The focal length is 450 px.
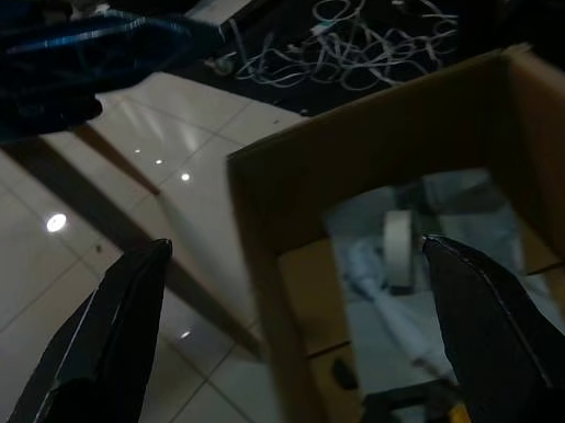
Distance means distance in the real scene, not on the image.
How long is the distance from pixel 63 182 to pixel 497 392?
0.579m

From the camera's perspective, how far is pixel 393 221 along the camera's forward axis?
1.473 feet

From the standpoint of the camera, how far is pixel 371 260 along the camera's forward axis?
482 mm

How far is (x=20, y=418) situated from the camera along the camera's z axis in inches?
2.39

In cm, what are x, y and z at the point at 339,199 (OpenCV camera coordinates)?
(6.4, -1.3, 52.0)

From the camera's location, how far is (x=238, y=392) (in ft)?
2.937

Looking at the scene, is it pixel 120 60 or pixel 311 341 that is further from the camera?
pixel 311 341

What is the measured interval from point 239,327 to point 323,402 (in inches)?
17.56

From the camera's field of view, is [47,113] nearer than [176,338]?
Yes

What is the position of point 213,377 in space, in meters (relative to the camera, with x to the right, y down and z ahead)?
(-0.144, 0.340, 0.936)

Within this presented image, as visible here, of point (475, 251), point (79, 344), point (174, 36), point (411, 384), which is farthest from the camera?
point (411, 384)

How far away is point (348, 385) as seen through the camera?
1.436 ft

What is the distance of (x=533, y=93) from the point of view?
407 mm

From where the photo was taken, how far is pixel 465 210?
474mm

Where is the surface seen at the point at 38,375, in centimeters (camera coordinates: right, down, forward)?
(-3.6, 2.4, 6.6)

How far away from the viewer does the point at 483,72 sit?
0.440 m

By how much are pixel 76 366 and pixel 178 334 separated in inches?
40.03

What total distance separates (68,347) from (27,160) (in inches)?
20.96

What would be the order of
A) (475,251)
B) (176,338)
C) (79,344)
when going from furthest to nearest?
(176,338), (475,251), (79,344)

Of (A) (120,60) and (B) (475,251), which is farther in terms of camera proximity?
(A) (120,60)

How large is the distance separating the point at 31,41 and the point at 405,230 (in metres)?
0.361

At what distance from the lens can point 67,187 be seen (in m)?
0.565

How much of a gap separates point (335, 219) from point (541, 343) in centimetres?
45.5
